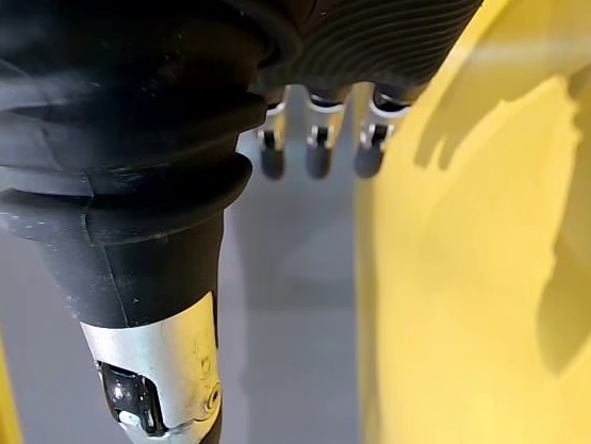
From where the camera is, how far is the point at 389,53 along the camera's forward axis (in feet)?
0.28

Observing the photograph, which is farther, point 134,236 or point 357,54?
point 357,54

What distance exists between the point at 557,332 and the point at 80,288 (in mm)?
132

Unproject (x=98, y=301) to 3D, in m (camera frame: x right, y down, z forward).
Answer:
(-0.044, 0.018, 0.069)

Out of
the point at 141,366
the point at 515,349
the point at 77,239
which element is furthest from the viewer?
the point at 515,349

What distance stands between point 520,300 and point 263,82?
11.3 cm

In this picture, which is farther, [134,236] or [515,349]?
[515,349]

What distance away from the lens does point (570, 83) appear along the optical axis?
0.10 meters

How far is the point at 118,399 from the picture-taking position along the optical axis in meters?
0.09

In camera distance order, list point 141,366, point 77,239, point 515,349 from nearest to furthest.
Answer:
point 77,239, point 141,366, point 515,349

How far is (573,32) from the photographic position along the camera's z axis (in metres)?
0.10

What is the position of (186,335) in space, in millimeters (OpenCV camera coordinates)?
(-28, 30, 82)

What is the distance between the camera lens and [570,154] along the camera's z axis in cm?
9.8

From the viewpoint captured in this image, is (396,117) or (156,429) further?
(396,117)

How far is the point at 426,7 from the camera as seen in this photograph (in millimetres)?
74

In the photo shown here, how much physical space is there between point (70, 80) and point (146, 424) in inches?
3.62

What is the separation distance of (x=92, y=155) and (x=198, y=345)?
2.30 inches

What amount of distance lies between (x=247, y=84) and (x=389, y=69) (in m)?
0.05

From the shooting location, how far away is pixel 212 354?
95mm

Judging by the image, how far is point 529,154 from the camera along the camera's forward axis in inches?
4.42

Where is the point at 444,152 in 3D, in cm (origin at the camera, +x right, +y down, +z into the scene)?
(7.5, -3.5, 16.8)

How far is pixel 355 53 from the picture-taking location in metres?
0.08
